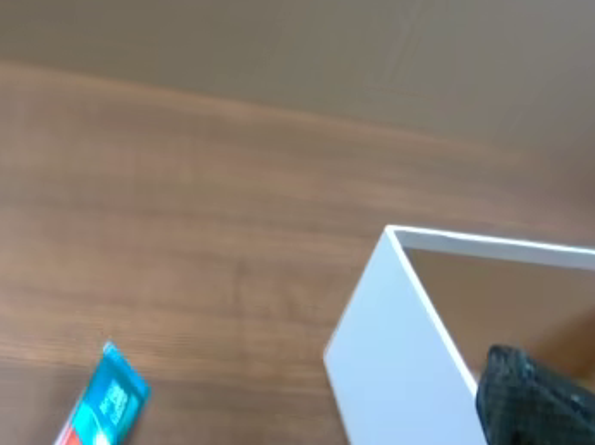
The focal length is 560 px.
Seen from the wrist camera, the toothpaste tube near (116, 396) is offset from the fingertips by 4.6 centimetres to the left.
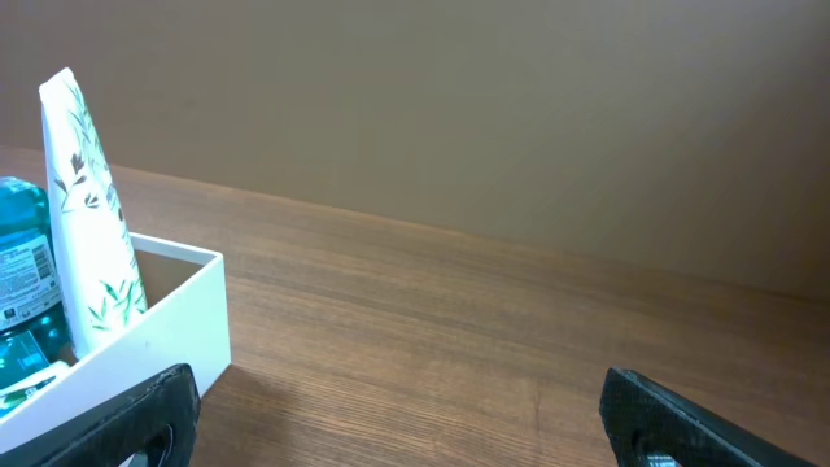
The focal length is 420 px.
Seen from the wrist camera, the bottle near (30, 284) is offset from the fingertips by 26.6 centimetres to the left.
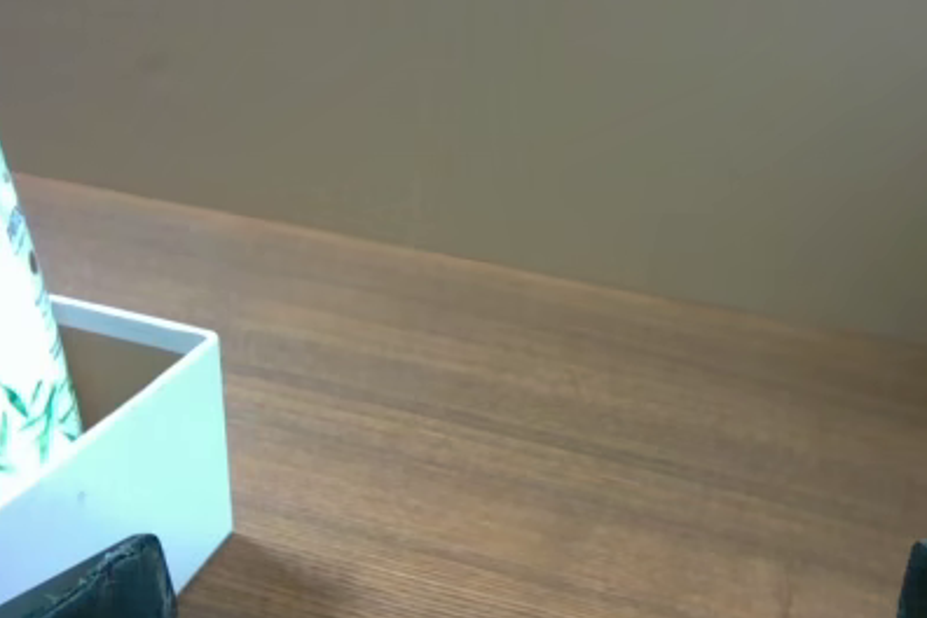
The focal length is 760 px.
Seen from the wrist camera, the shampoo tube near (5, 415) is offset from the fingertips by 19.3 centimetres to the left.
